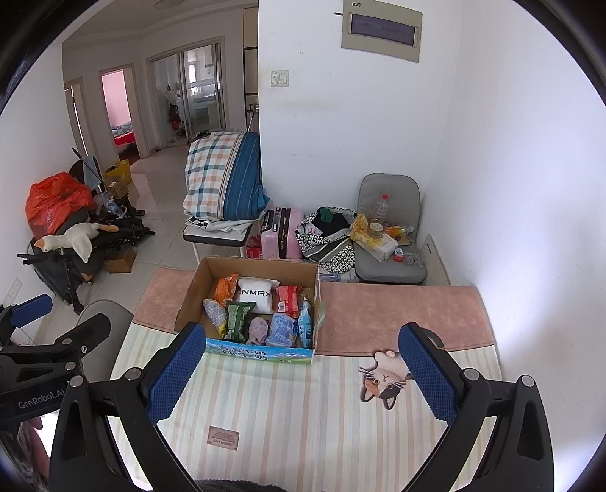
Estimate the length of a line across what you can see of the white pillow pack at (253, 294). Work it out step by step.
Real span ≈ 9.8 cm
Opposite edges: (237, 292), (272, 297)
Apparent span = sqrt((272 - 237)^2 + (297 - 292)^2) = 35 px
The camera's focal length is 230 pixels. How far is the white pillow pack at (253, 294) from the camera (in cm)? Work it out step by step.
Distance = focal length * real span / apparent span = 230 * 9.8 / 35 = 64.4 cm
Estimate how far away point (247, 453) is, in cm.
38.1
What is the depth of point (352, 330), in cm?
62.6
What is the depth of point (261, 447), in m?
0.40
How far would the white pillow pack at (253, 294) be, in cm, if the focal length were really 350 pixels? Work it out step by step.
Distance = focal length * real span / apparent span = 350 * 9.8 / 35 = 98.0 cm
